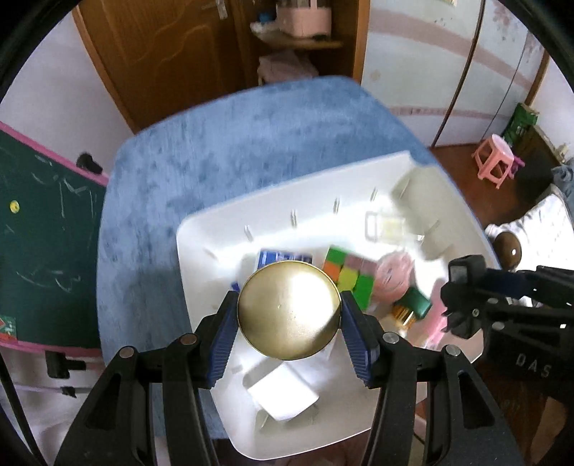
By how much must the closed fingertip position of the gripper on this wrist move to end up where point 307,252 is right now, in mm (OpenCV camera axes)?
(24, -20, 135)

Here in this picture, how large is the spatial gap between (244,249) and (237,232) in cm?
3.2

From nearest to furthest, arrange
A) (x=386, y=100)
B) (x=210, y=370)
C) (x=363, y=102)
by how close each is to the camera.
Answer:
(x=210, y=370) → (x=363, y=102) → (x=386, y=100)

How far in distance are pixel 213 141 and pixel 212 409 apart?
424mm

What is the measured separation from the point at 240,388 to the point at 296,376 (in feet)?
0.198

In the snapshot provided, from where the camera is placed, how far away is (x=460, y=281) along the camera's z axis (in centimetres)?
10.2

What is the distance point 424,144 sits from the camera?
115.3 centimetres

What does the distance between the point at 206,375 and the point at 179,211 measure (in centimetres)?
29.5

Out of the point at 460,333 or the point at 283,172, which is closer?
the point at 460,333

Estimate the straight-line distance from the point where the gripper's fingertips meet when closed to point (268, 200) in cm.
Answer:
11.7

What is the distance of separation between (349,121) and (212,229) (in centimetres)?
32.6

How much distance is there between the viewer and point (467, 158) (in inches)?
45.94

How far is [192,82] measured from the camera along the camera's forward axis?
974mm

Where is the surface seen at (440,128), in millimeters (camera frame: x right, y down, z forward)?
(972, -712, 1025)

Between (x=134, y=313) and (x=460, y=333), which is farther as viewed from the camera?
(x=134, y=313)

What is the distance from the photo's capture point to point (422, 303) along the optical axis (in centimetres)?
19.4

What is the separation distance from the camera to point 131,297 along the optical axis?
253mm

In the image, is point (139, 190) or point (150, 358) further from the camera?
point (139, 190)

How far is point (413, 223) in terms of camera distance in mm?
270

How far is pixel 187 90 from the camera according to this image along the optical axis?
1.003 m

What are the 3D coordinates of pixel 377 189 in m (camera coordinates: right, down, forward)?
(0.118, -0.065, 0.268)

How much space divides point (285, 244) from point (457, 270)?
19.8cm

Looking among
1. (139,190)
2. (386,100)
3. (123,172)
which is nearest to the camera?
(139,190)

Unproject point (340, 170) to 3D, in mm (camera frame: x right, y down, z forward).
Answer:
(54, -70, 213)

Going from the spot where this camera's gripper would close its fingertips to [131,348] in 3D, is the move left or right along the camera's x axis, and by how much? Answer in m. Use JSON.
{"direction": "left", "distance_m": 0.061}

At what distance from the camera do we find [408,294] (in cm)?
20.3

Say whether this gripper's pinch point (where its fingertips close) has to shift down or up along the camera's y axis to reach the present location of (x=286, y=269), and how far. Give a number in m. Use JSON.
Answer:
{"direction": "up", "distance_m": 0.020}
